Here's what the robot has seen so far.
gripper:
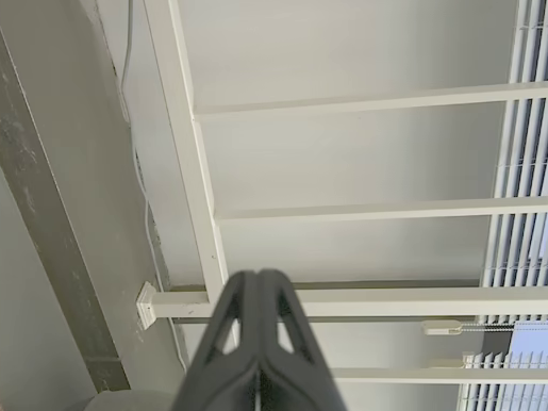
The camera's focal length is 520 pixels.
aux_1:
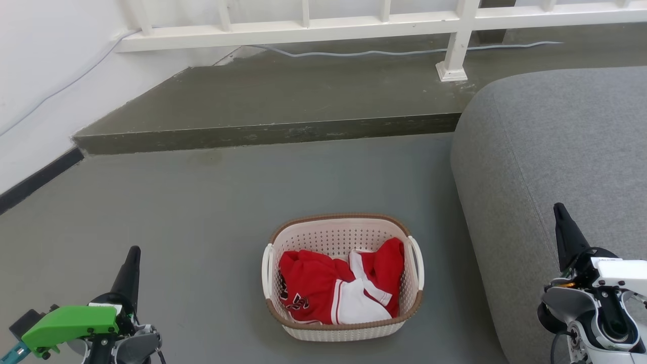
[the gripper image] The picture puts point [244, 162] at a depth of 111.3 cm.
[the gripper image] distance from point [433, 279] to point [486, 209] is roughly 34.4 cm
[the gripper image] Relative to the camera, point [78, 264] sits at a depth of 80.9 cm.
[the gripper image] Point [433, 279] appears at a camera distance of 117.0 cm.
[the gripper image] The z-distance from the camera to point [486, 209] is 86.4 cm.
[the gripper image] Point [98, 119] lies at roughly 89.2 cm from the camera.
